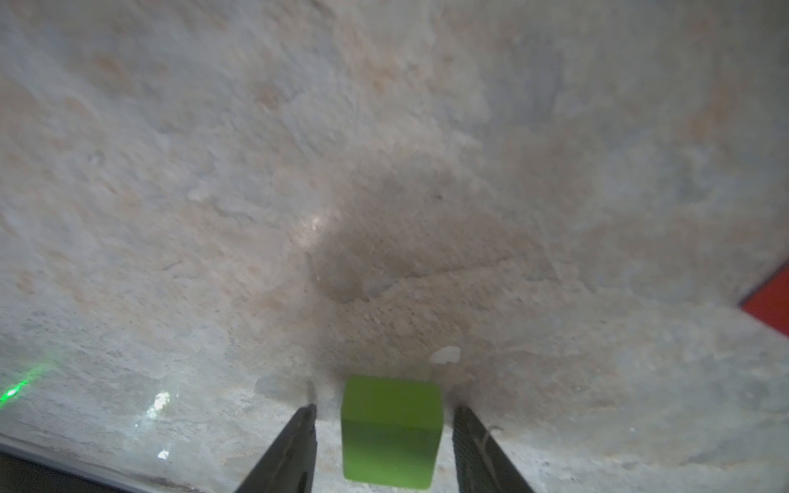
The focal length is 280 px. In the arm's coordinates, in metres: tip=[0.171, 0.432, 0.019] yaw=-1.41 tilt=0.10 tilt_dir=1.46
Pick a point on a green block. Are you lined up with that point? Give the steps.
Green block: pixel (393, 415)
Spot straight below the gripper: (385, 416)
Error right in the image: about 0.004 m
Error up in the image: about 0.016 m
Image right, in the arm's axes = (cos(yaw), sin(yaw)) = (cos(-1.41), sin(-1.41)) = (0.160, -0.987)
Image up, in the arm's axes = (-sin(yaw), cos(yaw)) = (0.987, 0.160)
Move = error right * image right + error up * image up = 0.004 * (0.160, -0.987) + 0.016 * (0.987, 0.160) = (0.016, -0.001) m
Goal = tip + move = (0.171, 0.432) + (0.016, -0.001) = (0.187, 0.431) m
Distance to move = sqrt(0.016^2 + (-0.001)^2) = 0.016 m
Lined up (within 0.02 m)? 0.016 < 0.02, so yes
